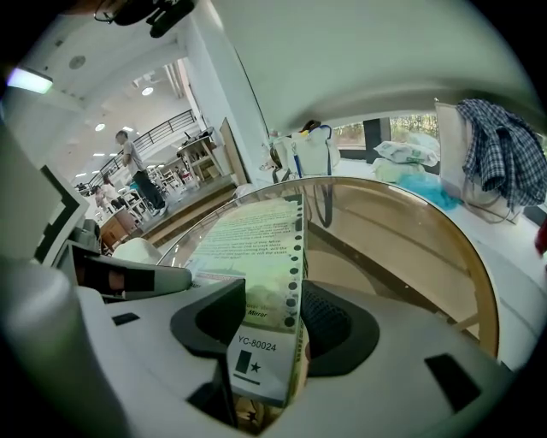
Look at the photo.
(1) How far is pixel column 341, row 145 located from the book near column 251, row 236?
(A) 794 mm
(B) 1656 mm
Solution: (A)
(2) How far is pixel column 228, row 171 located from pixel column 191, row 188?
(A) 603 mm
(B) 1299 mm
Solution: (B)
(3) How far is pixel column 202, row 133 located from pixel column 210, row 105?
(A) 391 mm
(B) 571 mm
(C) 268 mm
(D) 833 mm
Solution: (B)
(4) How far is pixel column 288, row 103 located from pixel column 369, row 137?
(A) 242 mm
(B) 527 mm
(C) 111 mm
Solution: (B)
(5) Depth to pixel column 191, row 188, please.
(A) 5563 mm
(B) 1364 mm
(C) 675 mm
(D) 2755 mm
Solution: (D)
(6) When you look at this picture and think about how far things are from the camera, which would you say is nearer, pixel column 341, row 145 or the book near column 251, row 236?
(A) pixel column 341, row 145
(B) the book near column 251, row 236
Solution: (B)
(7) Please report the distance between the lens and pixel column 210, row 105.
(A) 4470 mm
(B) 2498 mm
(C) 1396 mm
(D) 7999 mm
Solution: (C)
